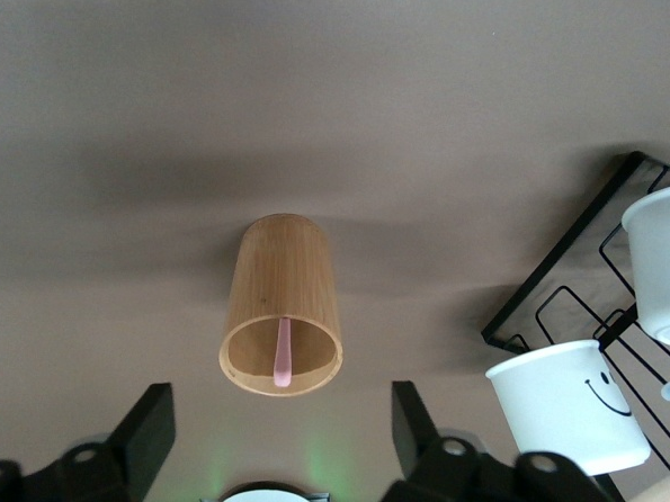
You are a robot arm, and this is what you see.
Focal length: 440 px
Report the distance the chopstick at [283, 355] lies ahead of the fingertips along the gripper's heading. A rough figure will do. 5 inches
